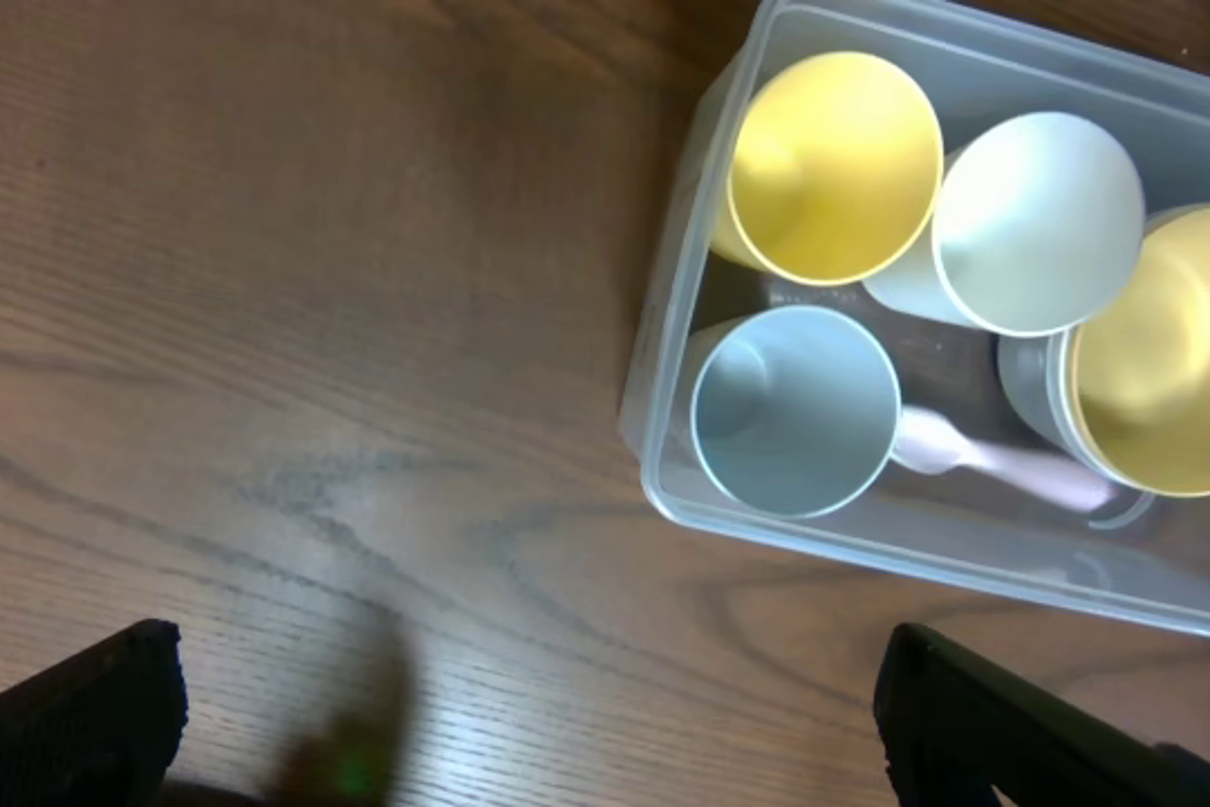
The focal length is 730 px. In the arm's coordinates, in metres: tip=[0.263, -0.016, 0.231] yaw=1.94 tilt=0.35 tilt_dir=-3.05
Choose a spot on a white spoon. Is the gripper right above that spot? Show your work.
White spoon: at (935, 449)
Where the gripper would land: (465, 415)
Offset right in the picture ≈ 0.226 m
Offset up in the picture ≈ -0.017 m
Picture right, in the arm's axes = (cos(yaw), sin(yaw)) = (cos(1.94), sin(1.94)) = (-0.361, 0.933)
Picture up, in the arm's axes = (-sin(yaw), cos(yaw)) = (-0.933, -0.361)
Move = offset right * picture right + offset up * picture up = 0.226 * (-0.361, 0.933) + (-0.017) * (-0.933, -0.361) = (-0.066, 0.217) m
Goal = tip + move = (0.263, -0.016) + (-0.066, 0.217) = (0.197, 0.201) m
Length of the move = sqrt((-0.066)^2 + 0.217^2) = 0.227 m
Lined up (within 0.02 m)? 0.227 >= 0.02, so no
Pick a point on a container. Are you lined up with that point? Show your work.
Container: at (1130, 563)
Where the gripper would land: (465, 415)
Offset right in the picture ≈ 0.341 m
Offset up in the picture ≈ -0.077 m
Picture right, in the arm's axes = (cos(yaw), sin(yaw)) = (cos(1.94), sin(1.94)) = (-0.361, 0.933)
Picture up, in the arm's axes = (-sin(yaw), cos(yaw)) = (-0.933, -0.361)
Move = offset right * picture right + offset up * picture up = 0.341 * (-0.361, 0.933) + (-0.077) * (-0.933, -0.361) = (-0.051, 0.346) m
Goal = tip + move = (0.263, -0.016) + (-0.051, 0.346) = (0.212, 0.330) m
Length of the move = sqrt((-0.051)^2 + 0.346^2) = 0.350 m
Lined up (within 0.02 m)? 0.350 >= 0.02, so no
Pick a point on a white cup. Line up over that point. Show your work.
White cup: at (1016, 267)
Where the gripper would land: (465, 415)
Offset right in the picture ≈ 0.202 m
Offset up in the picture ≈ 0.065 m
Picture right, in the arm's axes = (cos(yaw), sin(yaw)) = (cos(1.94), sin(1.94)) = (-0.361, 0.933)
Picture up, in the arm's axes = (-sin(yaw), cos(yaw)) = (-0.933, -0.361)
Move = offset right * picture right + offset up * picture up = 0.202 * (-0.361, 0.933) + 0.065 * (-0.933, -0.361) = (-0.134, 0.165) m
Goal = tip + move = (0.263, -0.016) + (-0.134, 0.165) = (0.129, 0.149) m
Length of the move = sqrt((-0.134)^2 + 0.165^2) = 0.213 m
Lined up already (within 0.02 m)? 0.213 >= 0.02, so no
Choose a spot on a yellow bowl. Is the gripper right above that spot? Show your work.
Yellow bowl: at (1150, 368)
Where the gripper would land: (465, 415)
Offset right in the picture ≈ 0.314 m
Offset up in the picture ≈ 0.024 m
Picture right, in the arm's axes = (cos(yaw), sin(yaw)) = (cos(1.94), sin(1.94)) = (-0.361, 0.933)
Picture up, in the arm's axes = (-sin(yaw), cos(yaw)) = (-0.933, -0.361)
Move = offset right * picture right + offset up * picture up = 0.314 * (-0.361, 0.933) + 0.024 * (-0.933, -0.361) = (-0.136, 0.284) m
Goal = tip + move = (0.263, -0.016) + (-0.136, 0.284) = (0.127, 0.268) m
Length of the move = sqrt((-0.136)^2 + 0.284^2) = 0.315 m
Lined up (within 0.02 m)? 0.315 >= 0.02, so no
